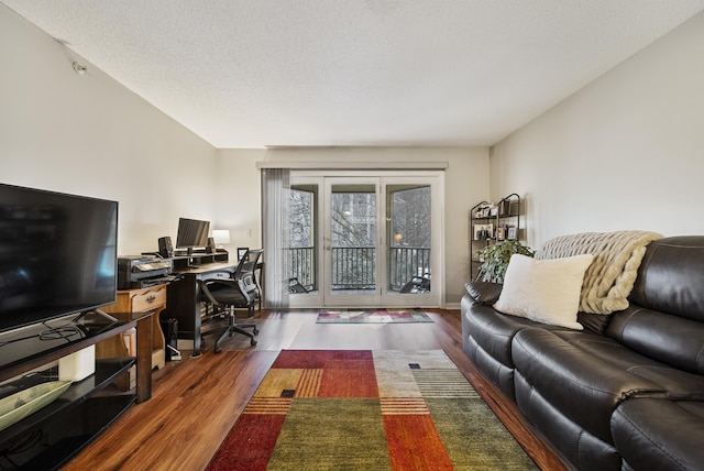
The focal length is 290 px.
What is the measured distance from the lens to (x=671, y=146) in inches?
72.8

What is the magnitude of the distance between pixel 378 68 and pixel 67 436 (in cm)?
287

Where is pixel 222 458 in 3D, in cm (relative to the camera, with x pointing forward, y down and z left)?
(134, 104, 61)

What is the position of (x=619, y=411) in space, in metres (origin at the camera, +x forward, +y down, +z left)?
(0.99, 0.61, -0.93)

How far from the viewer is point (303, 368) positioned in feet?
7.49

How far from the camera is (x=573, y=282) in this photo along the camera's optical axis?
1.79 metres

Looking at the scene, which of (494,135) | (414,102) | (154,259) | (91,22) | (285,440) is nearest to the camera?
(285,440)

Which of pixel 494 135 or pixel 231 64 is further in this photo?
pixel 494 135

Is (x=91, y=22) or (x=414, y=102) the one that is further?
(x=414, y=102)

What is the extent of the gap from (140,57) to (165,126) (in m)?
1.10

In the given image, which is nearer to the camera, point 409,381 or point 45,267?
point 45,267

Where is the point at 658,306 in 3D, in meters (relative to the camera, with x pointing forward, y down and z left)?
(1.51, 0.37, -1.61)

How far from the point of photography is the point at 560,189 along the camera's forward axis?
283 cm

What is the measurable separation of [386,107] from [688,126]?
2.13 m

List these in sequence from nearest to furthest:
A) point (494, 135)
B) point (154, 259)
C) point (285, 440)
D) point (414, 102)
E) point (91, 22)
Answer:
1. point (285, 440)
2. point (91, 22)
3. point (154, 259)
4. point (414, 102)
5. point (494, 135)

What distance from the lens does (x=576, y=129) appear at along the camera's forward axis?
2596mm

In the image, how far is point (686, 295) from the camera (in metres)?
1.38

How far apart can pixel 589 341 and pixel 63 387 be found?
2733 millimetres

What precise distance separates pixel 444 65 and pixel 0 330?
9.77ft

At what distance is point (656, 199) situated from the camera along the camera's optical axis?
76.5 inches

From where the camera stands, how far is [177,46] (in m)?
1.96

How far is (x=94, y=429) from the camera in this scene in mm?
1438

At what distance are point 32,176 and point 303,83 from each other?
1939mm
